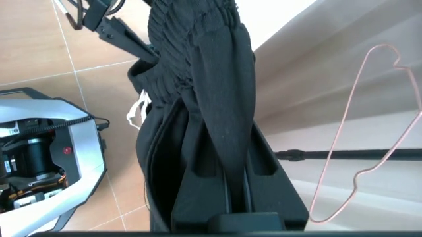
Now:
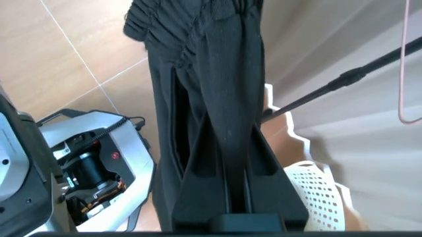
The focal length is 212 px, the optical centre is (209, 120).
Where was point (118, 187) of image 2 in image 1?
[58, 181]
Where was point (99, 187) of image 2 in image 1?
[38, 177]
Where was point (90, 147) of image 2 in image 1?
[43, 134]
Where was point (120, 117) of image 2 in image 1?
[86, 114]
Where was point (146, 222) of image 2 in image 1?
[79, 222]
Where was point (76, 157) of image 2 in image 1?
[24, 140]
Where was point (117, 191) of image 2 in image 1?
[56, 185]
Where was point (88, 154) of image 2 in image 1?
[37, 140]
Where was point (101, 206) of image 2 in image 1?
[34, 197]
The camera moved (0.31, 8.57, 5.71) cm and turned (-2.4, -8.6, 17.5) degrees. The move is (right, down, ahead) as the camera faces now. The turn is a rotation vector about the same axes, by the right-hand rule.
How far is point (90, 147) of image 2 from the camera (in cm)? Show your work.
Same point in image 1: (43, 134)
Lens distortion: small
Without the rotation = (43, 134) rotated by (2.4, 8.6, -17.5) degrees = (99, 164)
Parallax in y = 164 - 147 = 17 px
Pixels from centre = 164 - 120 = 44 px
Depth = (focal length * move down - pixels from centre * move ahead) / parallax = (212 * 8.57 - 44 * 5.71) / 17 = (1816.84 - 251.24) / 17 = 1565.6 / 17 = 92.1 cm
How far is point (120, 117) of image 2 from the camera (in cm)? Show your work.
Same point in image 1: (86, 114)
Lens distortion: small
Without the rotation = (86, 114) rotated by (2.4, 8.6, -17.5) degrees = (127, 136)
Parallax in y = 136 - 117 = 19 px
Pixels from centre = 136 - 120 = 16 px
Depth = (focal length * move down - pixels from centre * move ahead) / parallax = (212 * 8.57 - 16 * 5.71) / 19 = (1816.84 - 91.36) / 19 = 1725.48 / 19 = 90.8 cm
